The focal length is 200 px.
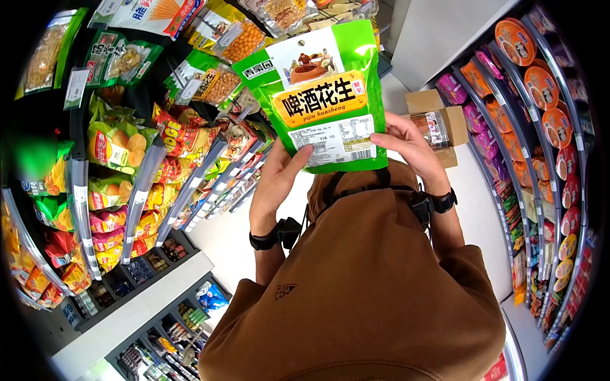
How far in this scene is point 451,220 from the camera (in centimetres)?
29.6

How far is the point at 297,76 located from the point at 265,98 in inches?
2.08

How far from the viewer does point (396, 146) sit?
24.3 cm

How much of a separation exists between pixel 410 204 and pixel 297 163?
0.677 feet

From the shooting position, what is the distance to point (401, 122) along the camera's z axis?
0.249 m

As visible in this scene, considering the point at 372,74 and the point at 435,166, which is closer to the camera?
the point at 372,74

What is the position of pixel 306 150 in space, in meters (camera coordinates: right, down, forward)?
(0.007, -0.058, 0.282)

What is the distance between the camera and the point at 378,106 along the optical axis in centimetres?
22.8

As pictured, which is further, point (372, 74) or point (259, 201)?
point (259, 201)

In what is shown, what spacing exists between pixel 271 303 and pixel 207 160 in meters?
0.613

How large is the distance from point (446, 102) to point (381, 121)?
1.306 metres

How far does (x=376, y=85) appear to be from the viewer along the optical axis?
0.204 metres

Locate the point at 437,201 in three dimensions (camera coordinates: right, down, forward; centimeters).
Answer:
(24.2, 2.0, 28.8)

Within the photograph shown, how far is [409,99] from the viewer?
902mm

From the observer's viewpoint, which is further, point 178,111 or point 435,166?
point 178,111

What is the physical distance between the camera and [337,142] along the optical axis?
10.81 inches

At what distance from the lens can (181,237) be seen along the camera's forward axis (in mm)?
2000

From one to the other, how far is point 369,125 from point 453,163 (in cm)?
95.9

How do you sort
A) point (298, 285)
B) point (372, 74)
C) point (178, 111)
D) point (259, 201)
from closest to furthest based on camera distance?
point (372, 74)
point (298, 285)
point (259, 201)
point (178, 111)

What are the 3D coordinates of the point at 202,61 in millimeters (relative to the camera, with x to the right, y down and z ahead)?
(-268, -349, 398)

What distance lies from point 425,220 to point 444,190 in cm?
8.3

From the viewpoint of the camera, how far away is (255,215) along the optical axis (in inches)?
11.98

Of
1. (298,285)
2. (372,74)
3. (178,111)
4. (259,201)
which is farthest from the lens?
(178,111)
